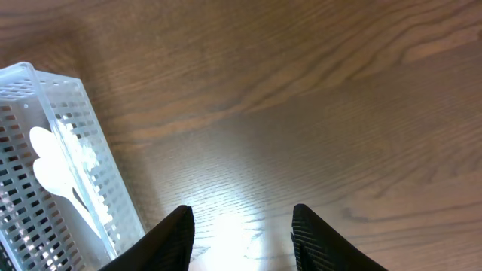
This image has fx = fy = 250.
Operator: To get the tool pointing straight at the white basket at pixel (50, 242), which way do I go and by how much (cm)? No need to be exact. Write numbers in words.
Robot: Left by twenty-six centimetres and down by twenty-one centimetres
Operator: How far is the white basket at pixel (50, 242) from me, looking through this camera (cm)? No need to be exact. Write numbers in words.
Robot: Thirty-four centimetres
